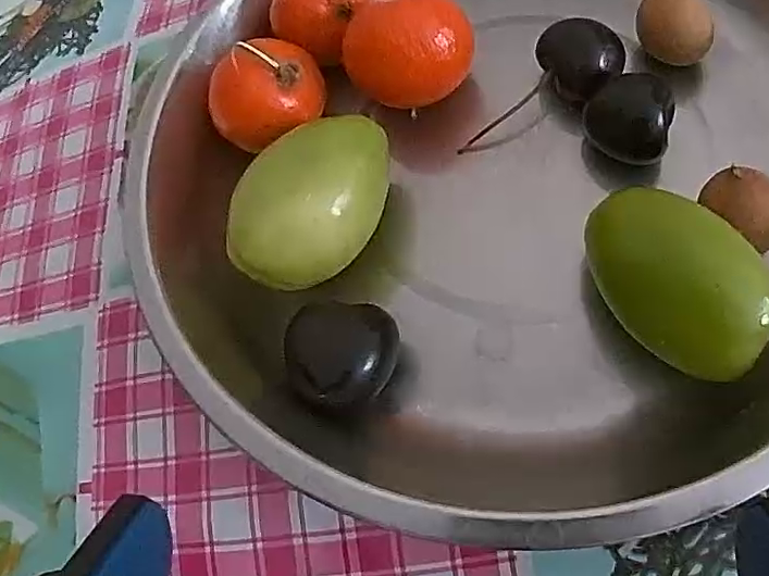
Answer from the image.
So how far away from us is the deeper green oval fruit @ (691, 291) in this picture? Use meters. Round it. 0.14 meters
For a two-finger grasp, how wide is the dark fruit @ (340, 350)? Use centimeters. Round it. 3 centimeters
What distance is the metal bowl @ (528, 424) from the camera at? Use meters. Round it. 0.17 meters
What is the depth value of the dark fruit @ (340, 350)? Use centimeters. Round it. 16 centimeters
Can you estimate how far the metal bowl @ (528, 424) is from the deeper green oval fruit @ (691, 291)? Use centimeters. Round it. 5 centimeters
